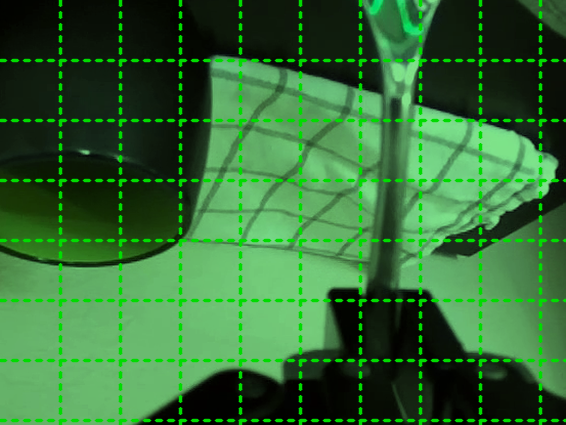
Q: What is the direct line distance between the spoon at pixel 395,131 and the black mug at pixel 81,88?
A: 13.0 cm
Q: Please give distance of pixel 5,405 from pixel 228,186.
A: 17.3 cm
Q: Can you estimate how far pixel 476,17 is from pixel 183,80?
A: 15.5 cm
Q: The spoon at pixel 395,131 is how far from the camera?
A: 16.0 cm
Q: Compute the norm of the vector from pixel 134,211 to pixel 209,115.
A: 5.0 cm
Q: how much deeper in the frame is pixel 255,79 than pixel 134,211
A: 7.4 cm
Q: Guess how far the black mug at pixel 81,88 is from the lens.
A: 25.0 cm
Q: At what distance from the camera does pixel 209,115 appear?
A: 30.6 cm
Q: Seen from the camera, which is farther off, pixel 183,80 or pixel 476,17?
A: pixel 476,17
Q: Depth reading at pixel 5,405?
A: 37.8 cm
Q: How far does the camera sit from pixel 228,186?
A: 44.4 cm
